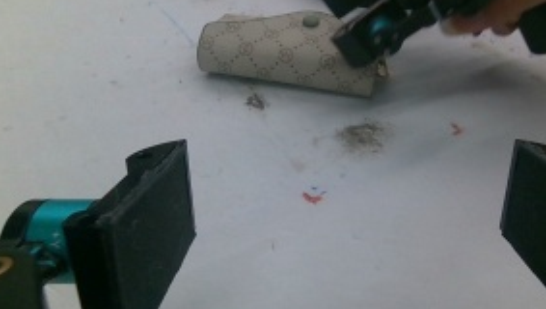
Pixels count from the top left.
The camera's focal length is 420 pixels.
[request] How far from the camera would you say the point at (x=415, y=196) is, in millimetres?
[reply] 194 millimetres
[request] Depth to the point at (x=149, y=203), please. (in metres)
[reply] 0.083 metres
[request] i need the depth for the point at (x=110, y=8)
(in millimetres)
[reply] 348 millimetres
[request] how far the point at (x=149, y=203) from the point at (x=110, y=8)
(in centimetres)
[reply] 31.2 centimetres
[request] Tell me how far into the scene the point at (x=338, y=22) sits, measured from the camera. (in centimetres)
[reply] 26.0 centimetres
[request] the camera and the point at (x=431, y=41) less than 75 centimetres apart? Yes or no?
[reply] yes
